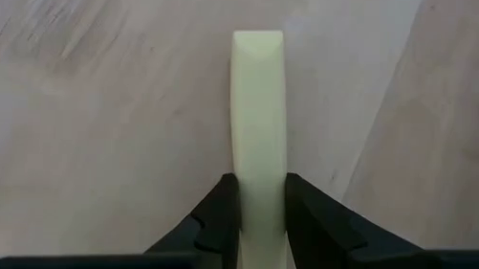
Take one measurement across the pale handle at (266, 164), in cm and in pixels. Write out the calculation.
Real size ~ 1.7 cm
Opposite edges: (233, 165), (286, 164)
Size in pixels = sqrt((286 - 233)**2 + (165 - 164)**2) = 53 px
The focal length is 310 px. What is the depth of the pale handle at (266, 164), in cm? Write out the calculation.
Distance from the camera = focal length * real size / size in pixels = 310 * 1.7 / 53 = 9.9 cm
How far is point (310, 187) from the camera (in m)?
0.092
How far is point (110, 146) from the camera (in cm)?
10.8
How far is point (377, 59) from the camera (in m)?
0.119
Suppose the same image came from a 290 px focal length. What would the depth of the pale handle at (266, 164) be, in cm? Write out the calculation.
Distance from the camera = focal length * real size / size in pixels = 290 * 1.7 / 53 = 9.3 cm
